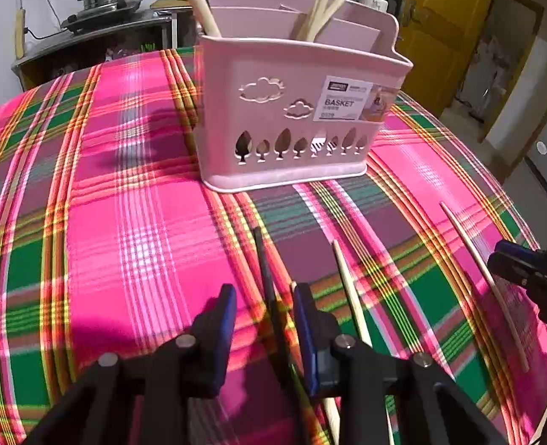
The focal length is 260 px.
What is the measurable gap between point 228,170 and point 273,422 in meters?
0.158

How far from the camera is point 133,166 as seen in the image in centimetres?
18.8

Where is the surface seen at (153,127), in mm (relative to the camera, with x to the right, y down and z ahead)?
(-116, -92, 221)

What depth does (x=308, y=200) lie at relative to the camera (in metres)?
0.191

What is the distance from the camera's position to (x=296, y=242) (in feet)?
0.550

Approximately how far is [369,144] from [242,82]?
4.82 inches

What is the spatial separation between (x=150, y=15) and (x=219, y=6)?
964 millimetres

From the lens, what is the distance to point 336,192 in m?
0.202

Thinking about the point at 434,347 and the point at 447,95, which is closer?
the point at 434,347

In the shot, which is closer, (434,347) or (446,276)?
(434,347)

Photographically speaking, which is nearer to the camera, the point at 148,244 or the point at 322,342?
the point at 322,342

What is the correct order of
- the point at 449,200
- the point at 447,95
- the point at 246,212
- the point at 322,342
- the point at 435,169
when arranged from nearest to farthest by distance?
the point at 322,342
the point at 246,212
the point at 449,200
the point at 435,169
the point at 447,95

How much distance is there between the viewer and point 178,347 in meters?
0.072

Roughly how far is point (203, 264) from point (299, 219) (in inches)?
2.82

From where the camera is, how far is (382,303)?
0.150 metres

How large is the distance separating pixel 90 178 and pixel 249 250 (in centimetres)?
14.5

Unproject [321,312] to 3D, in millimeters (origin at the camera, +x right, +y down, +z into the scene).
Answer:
(19, 36, 97)

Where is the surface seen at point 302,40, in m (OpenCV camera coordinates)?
(0.020, -0.121, 0.142)

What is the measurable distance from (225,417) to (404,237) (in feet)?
0.569

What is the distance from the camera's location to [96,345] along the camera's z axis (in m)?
0.106

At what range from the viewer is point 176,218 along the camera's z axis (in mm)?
164

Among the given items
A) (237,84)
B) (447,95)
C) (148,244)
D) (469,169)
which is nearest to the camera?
(237,84)

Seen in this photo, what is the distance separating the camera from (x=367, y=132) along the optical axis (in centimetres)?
18.7
